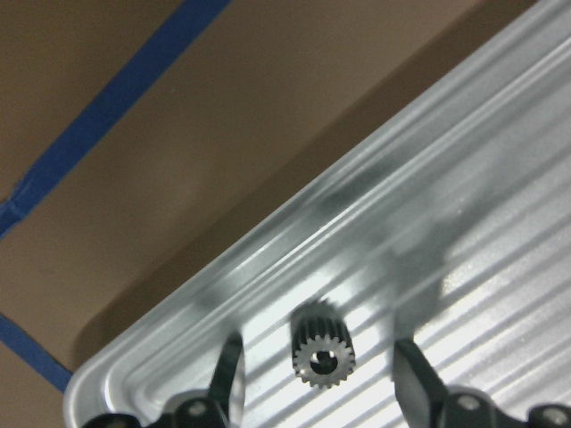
From where the picture was taken, the surface at <307, 151> is about 138 millimetres away.
The surface at <288, 390> appears at a camera distance of 158 millimetres.
The distance between the lens and the surface at <475, 376> is 154 millimetres.
Seen from the camera, the surface at <476, 209> lies at a depth of 139 millimetres.
In camera coordinates, the surface at <12, 50> has a depth of 134 millimetres.
distance from the surface at <288, 390> to the surface at <12, 50> is roughly 153 millimetres
The surface at <549, 168> is at a depth of 135 millimetres.
